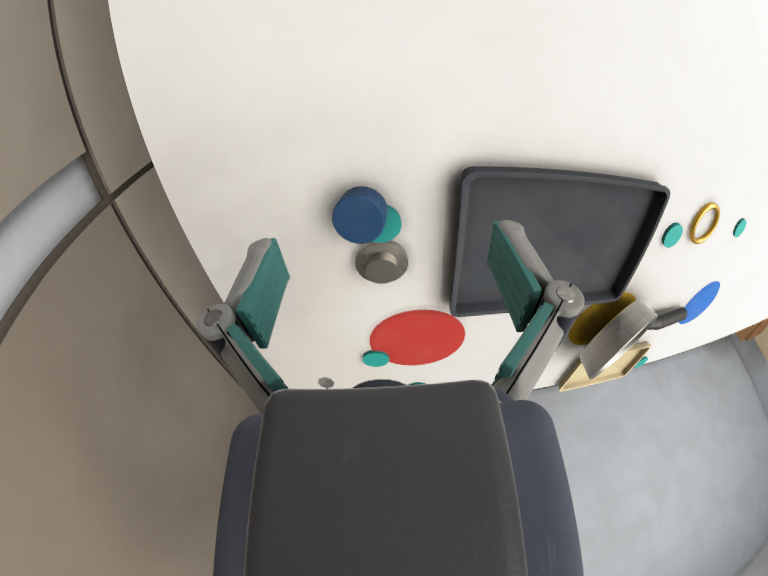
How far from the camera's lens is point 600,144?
0.169 meters

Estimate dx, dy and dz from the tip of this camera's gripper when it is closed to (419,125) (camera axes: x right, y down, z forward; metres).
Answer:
(0.022, -0.085, 0.036)

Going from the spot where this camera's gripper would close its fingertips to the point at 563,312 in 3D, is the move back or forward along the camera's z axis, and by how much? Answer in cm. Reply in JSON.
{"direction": "back", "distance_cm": 4.9}

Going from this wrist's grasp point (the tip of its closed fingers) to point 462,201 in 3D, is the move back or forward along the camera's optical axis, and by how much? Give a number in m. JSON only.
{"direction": "forward", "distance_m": 0.056}

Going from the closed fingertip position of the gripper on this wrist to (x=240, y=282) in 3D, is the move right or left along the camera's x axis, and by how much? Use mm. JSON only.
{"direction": "left", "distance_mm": 56}

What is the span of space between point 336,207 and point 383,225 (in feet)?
0.109

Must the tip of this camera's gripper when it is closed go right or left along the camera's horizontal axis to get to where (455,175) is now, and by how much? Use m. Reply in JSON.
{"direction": "right", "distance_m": 0.049}

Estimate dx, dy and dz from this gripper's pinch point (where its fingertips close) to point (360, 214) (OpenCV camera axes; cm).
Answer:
(-1.6, -3.0, 5.8)

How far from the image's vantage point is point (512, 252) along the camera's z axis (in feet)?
0.356

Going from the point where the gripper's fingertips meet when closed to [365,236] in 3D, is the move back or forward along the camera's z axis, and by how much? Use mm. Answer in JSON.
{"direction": "forward", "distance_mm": 68}

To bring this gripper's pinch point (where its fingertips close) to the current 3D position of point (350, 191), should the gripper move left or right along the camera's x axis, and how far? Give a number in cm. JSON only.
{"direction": "left", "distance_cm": 2.3}

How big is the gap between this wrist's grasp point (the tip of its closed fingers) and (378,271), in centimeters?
10.5

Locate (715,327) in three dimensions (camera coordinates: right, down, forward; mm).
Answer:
(750, 89, 377)

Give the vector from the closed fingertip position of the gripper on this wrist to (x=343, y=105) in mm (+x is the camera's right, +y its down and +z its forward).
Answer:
(-26, -94, 26)

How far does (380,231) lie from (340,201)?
3.3 cm

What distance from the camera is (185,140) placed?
16.6 cm

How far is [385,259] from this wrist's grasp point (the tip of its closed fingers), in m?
0.096

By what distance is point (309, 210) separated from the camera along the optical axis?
21.5 cm

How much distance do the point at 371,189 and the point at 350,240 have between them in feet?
0.125

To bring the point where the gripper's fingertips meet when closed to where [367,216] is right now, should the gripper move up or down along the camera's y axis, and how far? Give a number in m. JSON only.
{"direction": "up", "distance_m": 0.029}
